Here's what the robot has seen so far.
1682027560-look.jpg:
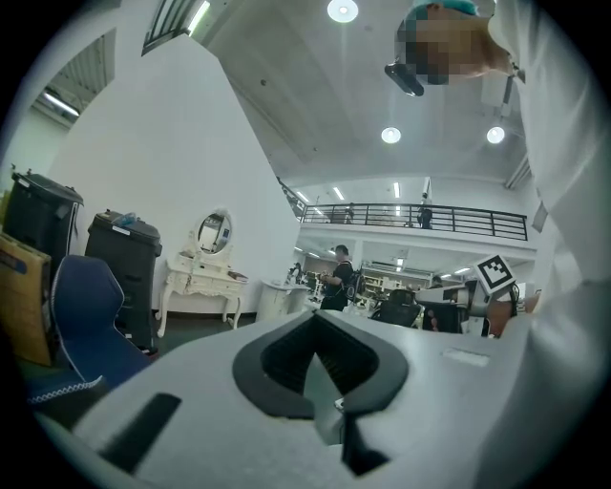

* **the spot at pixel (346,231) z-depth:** 13.9 ft.
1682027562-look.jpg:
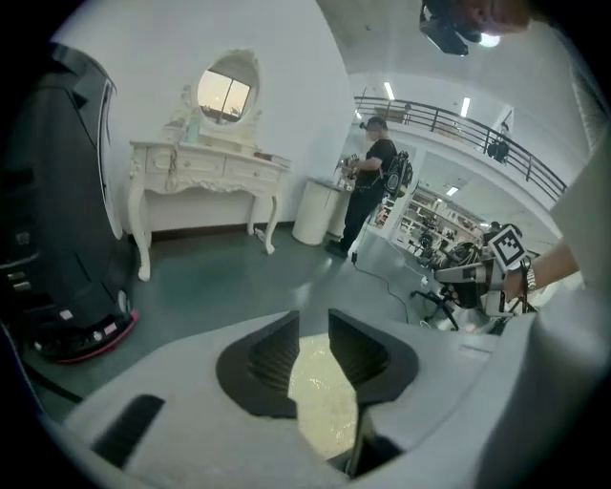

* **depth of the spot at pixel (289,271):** 3.7 ft.
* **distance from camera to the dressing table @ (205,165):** 1.9 ft.
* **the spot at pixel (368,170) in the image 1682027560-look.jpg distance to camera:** 15.3 ft.
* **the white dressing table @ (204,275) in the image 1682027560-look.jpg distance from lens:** 4.4 ft.
